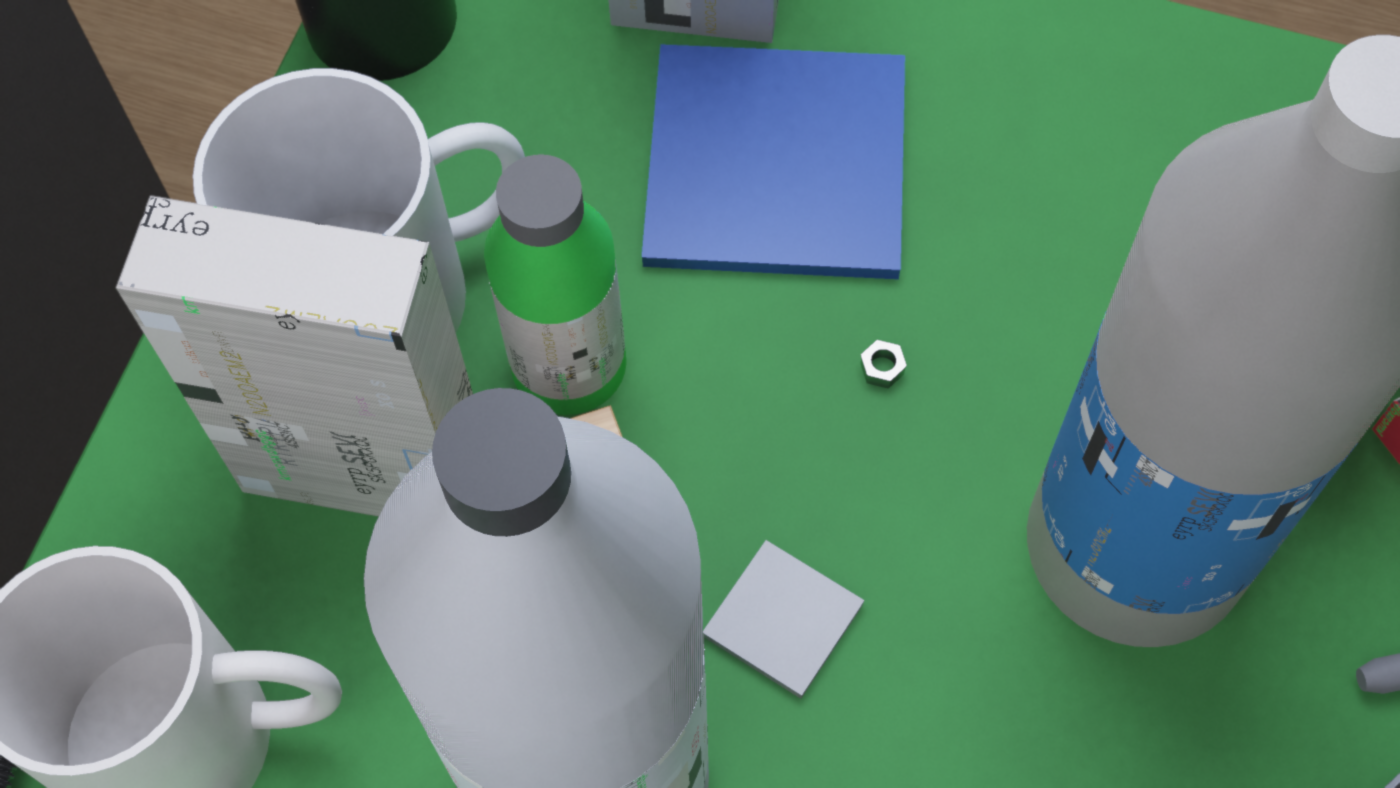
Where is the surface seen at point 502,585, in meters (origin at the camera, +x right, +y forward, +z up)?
(-0.047, 0.440, -0.045)

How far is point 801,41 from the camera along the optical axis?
2.759 feet

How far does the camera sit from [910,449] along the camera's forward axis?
755 mm

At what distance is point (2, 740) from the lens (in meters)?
0.613

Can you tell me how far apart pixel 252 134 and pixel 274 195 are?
0.143 ft

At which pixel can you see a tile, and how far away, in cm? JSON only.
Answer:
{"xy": [783, 619], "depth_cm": 72.0}

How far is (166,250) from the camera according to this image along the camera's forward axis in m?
0.600

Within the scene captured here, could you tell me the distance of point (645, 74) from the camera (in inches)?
32.86

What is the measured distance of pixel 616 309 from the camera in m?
0.718

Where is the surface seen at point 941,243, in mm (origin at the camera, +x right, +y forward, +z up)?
(103, 796, 64)

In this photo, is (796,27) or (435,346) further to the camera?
(796,27)

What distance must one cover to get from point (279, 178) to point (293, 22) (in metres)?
0.994

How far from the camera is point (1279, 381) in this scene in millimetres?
509

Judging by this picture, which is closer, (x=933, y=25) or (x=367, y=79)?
(x=367, y=79)

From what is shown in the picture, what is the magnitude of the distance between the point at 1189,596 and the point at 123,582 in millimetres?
377

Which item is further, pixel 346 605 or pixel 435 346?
pixel 346 605

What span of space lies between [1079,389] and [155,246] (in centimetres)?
30.8

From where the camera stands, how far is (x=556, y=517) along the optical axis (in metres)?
0.430
